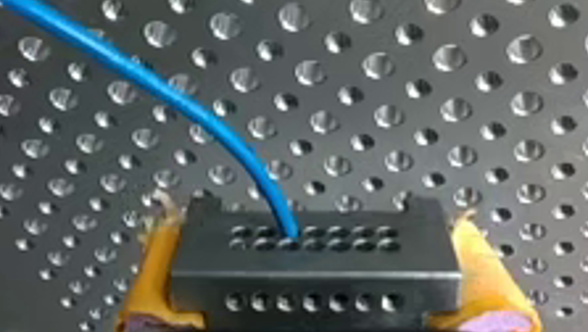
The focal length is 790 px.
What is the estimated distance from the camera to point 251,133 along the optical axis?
0.254m

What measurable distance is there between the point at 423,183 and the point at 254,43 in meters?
0.077

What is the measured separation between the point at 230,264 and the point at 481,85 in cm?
13.7

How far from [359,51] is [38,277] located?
0.596 ft

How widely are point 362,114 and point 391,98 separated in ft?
0.036

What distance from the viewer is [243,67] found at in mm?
233

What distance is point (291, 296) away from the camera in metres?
0.116

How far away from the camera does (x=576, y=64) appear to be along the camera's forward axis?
8.64 inches

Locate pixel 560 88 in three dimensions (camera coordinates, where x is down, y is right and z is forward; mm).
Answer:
(-22, 76, 226)

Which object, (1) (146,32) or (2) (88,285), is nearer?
(1) (146,32)

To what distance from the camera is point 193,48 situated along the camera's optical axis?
0.754ft

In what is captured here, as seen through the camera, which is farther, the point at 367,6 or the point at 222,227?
the point at 367,6

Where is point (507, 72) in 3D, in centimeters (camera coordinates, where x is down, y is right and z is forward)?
(-2.7, 6.1, 22.4)

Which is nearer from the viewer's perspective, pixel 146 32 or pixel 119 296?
pixel 146 32

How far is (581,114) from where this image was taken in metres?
0.233

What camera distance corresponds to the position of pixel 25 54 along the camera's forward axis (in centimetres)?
24.0

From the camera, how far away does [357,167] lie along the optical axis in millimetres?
260
